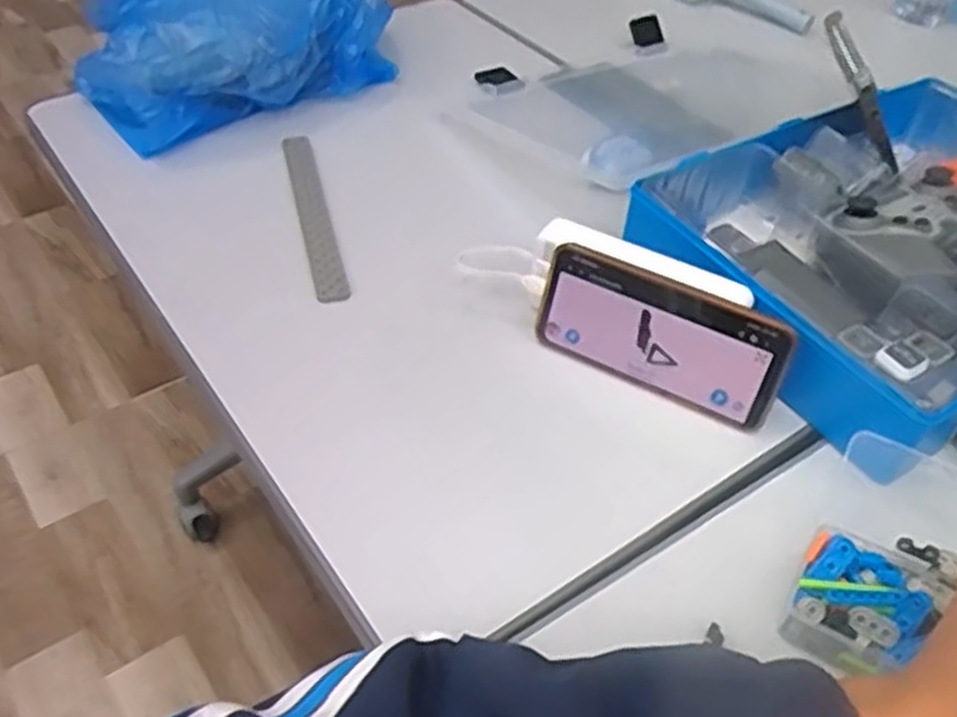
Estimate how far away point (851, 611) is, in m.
0.42
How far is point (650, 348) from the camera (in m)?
0.54
